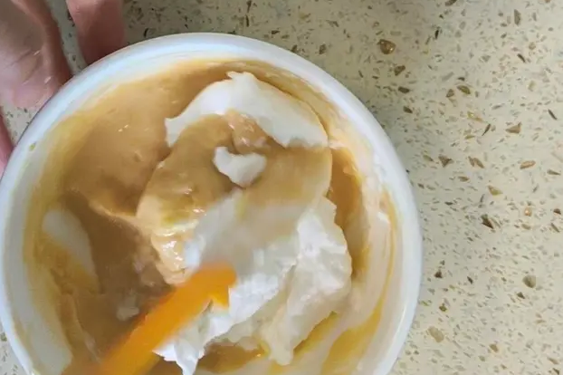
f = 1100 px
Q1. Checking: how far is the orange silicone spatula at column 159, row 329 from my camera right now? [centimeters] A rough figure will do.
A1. 39 centimeters

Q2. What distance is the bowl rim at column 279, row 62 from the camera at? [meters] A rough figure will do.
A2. 0.38 meters

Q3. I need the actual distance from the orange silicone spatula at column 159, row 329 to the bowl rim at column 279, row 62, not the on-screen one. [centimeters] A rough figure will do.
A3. 11 centimeters

